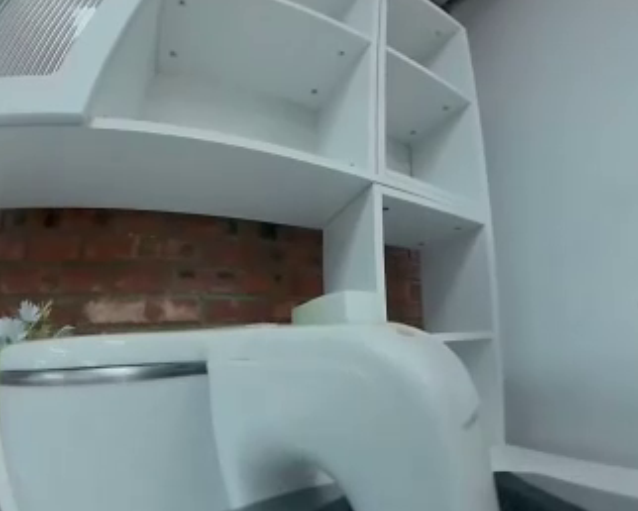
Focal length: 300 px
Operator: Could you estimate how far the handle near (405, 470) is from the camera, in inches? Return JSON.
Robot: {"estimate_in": 2.4}
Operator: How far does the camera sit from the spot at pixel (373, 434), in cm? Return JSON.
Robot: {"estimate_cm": 6.7}
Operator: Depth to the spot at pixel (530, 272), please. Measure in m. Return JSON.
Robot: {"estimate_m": 0.766}
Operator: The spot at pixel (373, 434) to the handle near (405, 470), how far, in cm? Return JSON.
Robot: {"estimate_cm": 1.2}
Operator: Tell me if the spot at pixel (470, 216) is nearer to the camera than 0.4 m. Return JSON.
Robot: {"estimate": false}
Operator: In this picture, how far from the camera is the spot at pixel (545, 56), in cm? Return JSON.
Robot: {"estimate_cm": 79.1}
